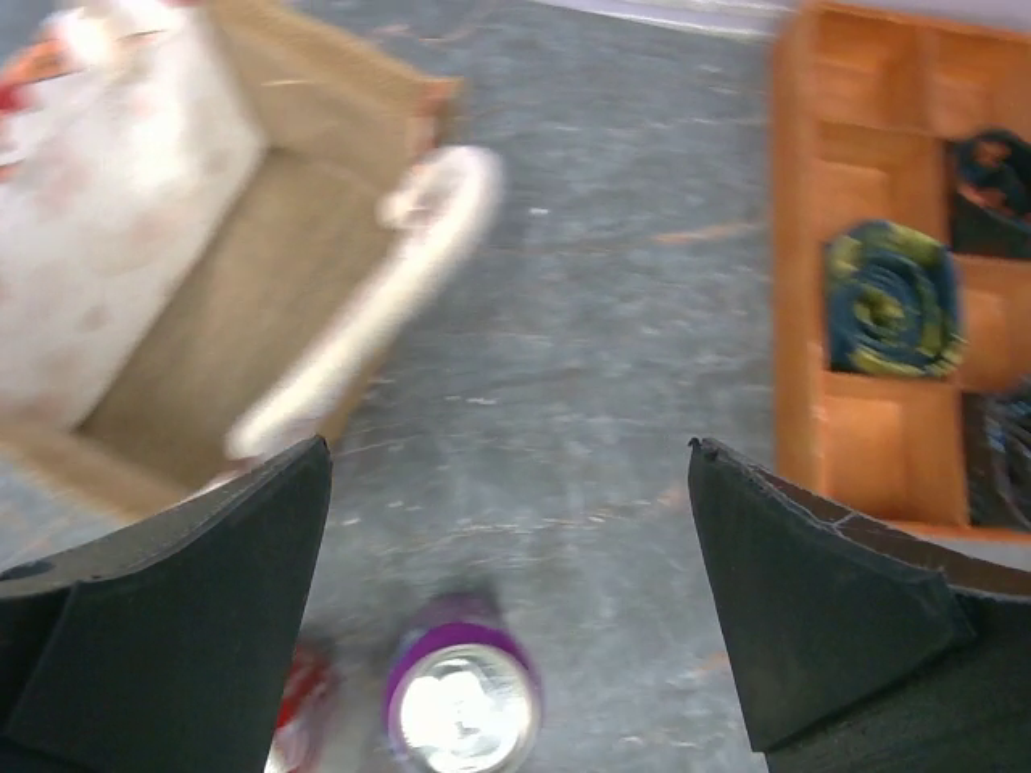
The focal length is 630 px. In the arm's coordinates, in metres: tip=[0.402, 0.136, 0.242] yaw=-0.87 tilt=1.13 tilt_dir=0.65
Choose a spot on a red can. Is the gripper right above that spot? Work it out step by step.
Red can: at (306, 709)
Going straight down, the gripper lands at: (465, 509)
Offset right in the picture ≈ -0.069 m
Offset up in the picture ≈ -0.088 m
Picture right, in the arm's axes = (cos(yaw), sin(yaw)) = (cos(-0.87), sin(-0.87)) = (0.645, -0.764)
Picture up, in the arm's axes = (-sin(yaw), cos(yaw)) = (0.764, 0.645)
Move = offset right · picture right + offset up · picture up = -0.069 · (0.645, -0.764) + (-0.088) · (0.764, 0.645) = (-0.112, -0.004) m
New position = tip + move = (0.402, 0.136) + (-0.112, -0.004) = (0.290, 0.132) m
Distance to move = √((-0.112)² + (-0.004)²) = 0.112 m
Lined up (within 0.02 m)? 0.112 ≥ 0.02, so no
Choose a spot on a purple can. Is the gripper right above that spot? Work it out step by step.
Purple can: at (463, 704)
Going straight down, the gripper lands at: (465, 509)
Offset right in the picture ≈ -0.004 m
Offset up in the picture ≈ -0.081 m
Picture right, in the arm's axes = (cos(yaw), sin(yaw)) = (cos(-0.87), sin(-0.87)) = (0.645, -0.764)
Picture up, in the arm's axes = (-sin(yaw), cos(yaw)) = (0.764, 0.645)
Move = offset right · picture right + offset up · picture up = -0.004 · (0.645, -0.764) + (-0.081) · (0.764, 0.645) = (-0.064, -0.049) m
New position = tip + move = (0.402, 0.136) + (-0.064, -0.049) = (0.338, 0.087) m
Distance to move = √((-0.064)² + (-0.049)²) = 0.081 m
Lined up (within 0.02 m)? 0.081 ≥ 0.02, so no
